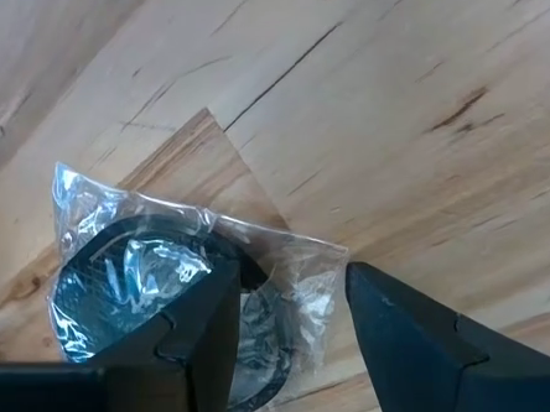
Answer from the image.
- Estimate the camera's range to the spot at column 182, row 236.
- It's roughly 0.106 meters from the lens.
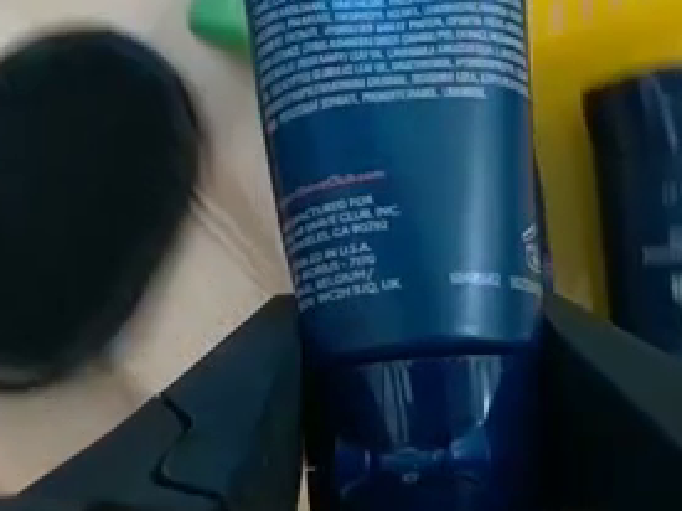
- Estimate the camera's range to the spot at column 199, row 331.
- It's roughly 0.202 meters from the lens.
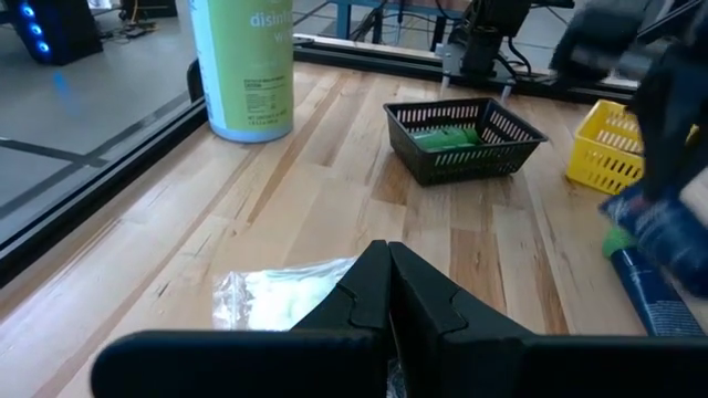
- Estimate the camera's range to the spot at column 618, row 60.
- It's roughly 0.243 meters from the lens.
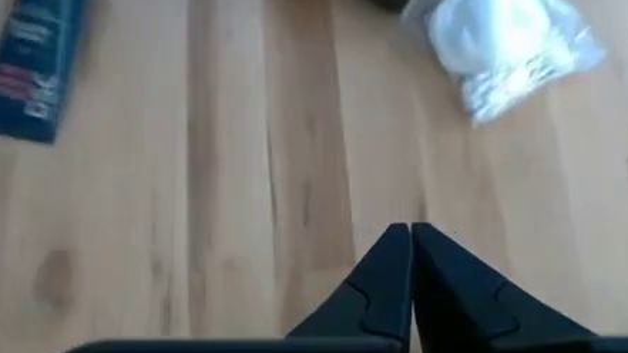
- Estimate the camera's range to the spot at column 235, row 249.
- It's roughly 0.253 meters from the lens.
